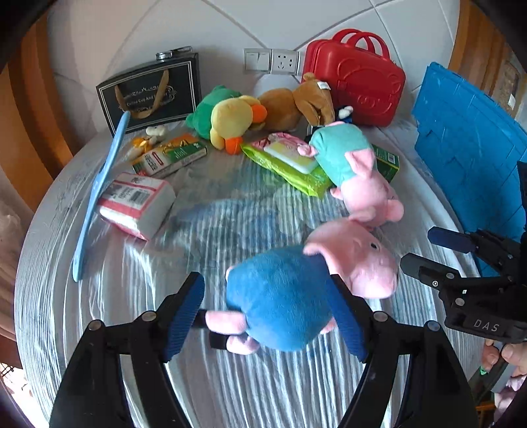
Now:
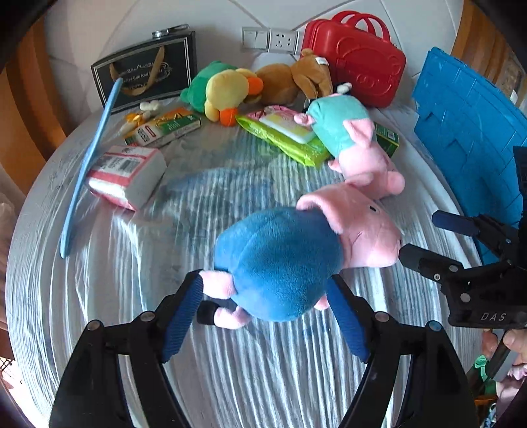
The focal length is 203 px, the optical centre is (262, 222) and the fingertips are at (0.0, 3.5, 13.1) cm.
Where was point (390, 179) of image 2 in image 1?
[390, 208]
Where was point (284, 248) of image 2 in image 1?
[292, 294]
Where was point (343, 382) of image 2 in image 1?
[343, 398]
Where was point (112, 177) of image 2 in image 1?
[123, 208]
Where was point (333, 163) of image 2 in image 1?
[335, 191]
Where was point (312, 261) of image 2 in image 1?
[316, 303]
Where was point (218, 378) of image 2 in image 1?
[229, 395]
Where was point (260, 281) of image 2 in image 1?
[270, 319]
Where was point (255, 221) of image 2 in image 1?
[265, 266]
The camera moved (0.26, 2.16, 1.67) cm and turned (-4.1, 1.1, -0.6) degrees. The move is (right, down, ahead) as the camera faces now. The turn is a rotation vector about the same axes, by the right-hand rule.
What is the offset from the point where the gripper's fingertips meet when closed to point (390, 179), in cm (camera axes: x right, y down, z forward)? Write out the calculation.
Match in image 1: (390, 208)
Lens distortion: too large to triangulate
Estimated depth ≈ 22.6 cm
Right of the camera ≈ 17.0 cm
Down from the camera ≈ -5.7 cm
From the fingertips = (right, down, depth) − fingertips = (17.0, -5.7, 22.6) − (0.0, 3.5, 13.1) = (17.0, -9.2, 9.5) cm
Between the fingers? no
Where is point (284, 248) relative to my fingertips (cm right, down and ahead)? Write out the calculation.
Match in image 1: (292, 294)
Lens distortion: too large to triangulate
Estimated depth ≈ 14.1 cm
Right of the camera = (x − centre x) × depth / focal length = (284 − 262) × 14.1 / 203 = 1.5 cm
Down from the camera = (y − centre y) × depth / focal length = (248 − 222) × 14.1 / 203 = 1.8 cm
From the fingertips = (right, down, depth) − fingertips = (1.5, 1.8, 14.1) − (0.0, 3.5, 13.1) = (1.5, -1.7, 1.0) cm
Between the fingers? maybe
